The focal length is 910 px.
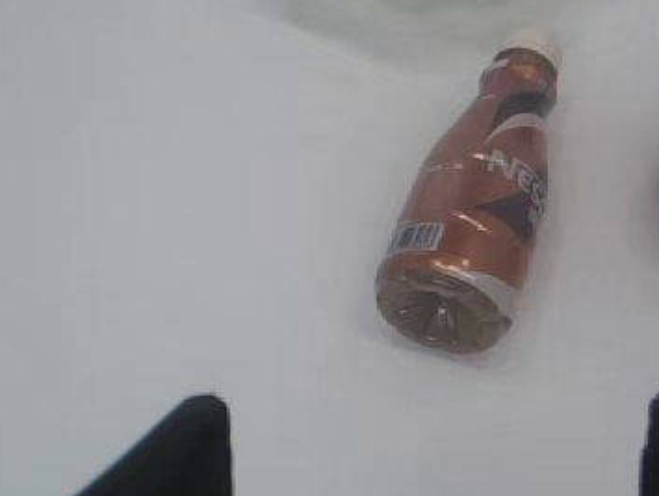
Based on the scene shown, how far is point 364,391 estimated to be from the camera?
37.5 centimetres

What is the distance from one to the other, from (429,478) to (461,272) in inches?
3.18

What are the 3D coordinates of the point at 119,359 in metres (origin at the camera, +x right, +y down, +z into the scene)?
(-0.087, 0.046, 0.395)

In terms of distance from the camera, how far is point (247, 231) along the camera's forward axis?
42.9 cm

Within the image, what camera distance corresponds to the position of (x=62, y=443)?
1.233ft

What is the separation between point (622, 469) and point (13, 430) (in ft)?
0.79

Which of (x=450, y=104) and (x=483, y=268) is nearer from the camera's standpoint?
(x=483, y=268)

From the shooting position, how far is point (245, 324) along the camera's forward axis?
39.9 centimetres

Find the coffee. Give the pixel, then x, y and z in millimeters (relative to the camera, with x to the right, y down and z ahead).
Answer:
(474, 221), at (56, -10, 348)

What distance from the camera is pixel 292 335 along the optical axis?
39.3cm

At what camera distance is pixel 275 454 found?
36.3cm

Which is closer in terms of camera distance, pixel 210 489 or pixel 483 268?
pixel 210 489

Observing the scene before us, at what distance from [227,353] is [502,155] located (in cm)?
14.2

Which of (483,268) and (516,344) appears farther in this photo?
(516,344)

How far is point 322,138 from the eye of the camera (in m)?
0.46

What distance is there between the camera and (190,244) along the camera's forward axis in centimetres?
42.8

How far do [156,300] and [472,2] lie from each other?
24.3cm

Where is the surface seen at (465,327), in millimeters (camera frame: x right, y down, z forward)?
(53, 32, 357)
